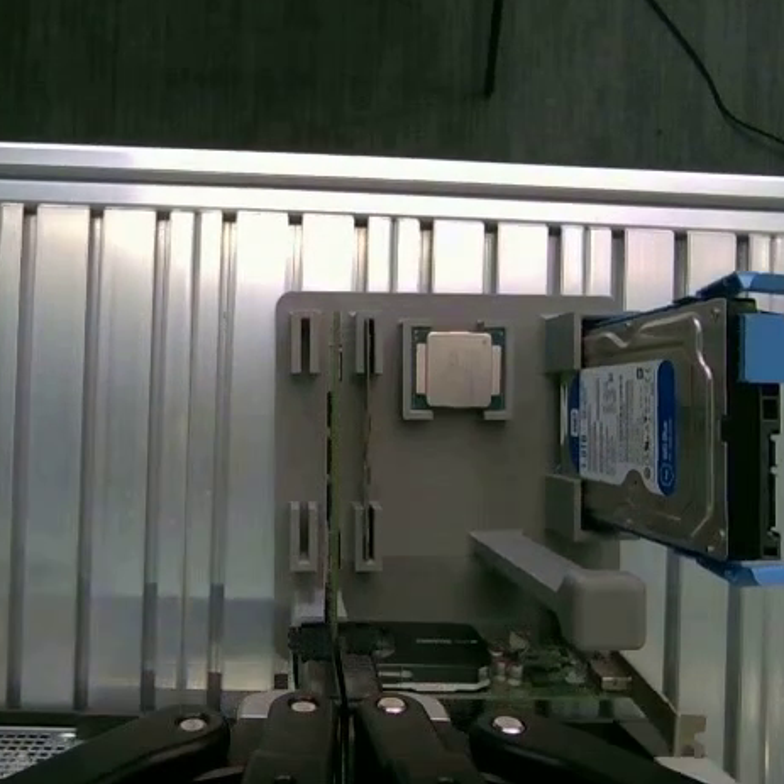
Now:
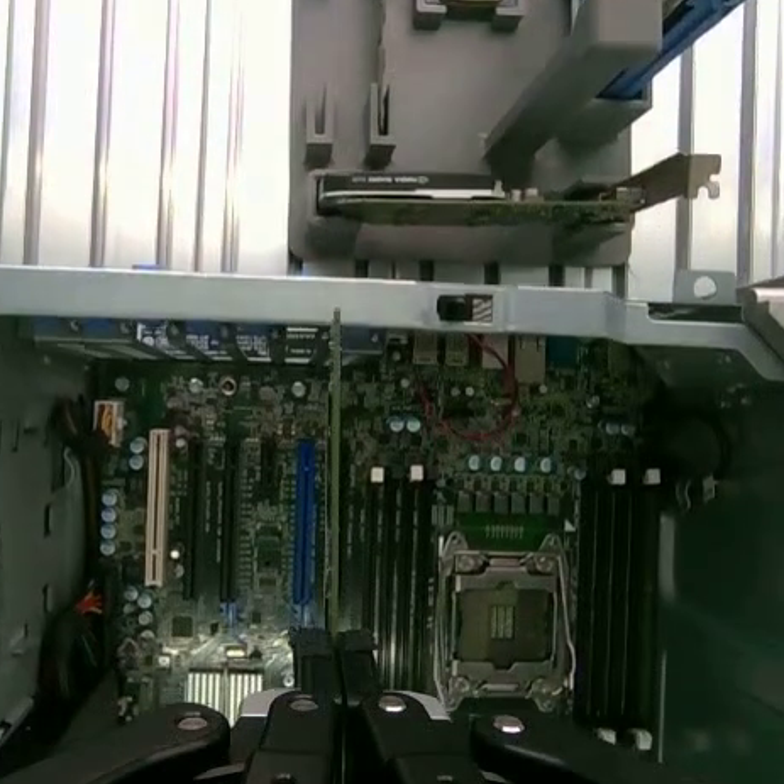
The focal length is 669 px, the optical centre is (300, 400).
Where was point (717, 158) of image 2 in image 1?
[702, 719]
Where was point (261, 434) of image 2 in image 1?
out of view
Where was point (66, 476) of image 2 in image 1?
out of view
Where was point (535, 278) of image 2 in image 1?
hidden
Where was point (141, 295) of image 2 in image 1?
out of view
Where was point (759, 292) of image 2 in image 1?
out of view
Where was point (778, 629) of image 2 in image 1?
out of view
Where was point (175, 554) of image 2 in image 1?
out of view
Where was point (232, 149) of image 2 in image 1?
[216, 550]
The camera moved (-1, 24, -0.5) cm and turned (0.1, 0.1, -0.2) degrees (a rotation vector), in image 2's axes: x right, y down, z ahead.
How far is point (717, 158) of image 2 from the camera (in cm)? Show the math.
Match in image 1: (702, 719)
Lens distortion: small
Without the rotation = (702, 719) rotated by (-0.1, -0.1, 0.2) degrees = (700, 721)
Parallax in y = 721 − 158 = 563 px
Pixels from centre = 721 − 400 = 321 px
Depth = (focal length × move down − pixels from centre × move ahead) / parallax = (669 × 24 − 321 × (-0.5)) / 563 = (16056 − (-160.5)) / 563 = 16216.5 / 563 = 28.8 cm
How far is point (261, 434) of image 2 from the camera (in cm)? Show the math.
Match in image 1: out of view, so can't triangulate
Depth by eye ≈ 38.0 cm
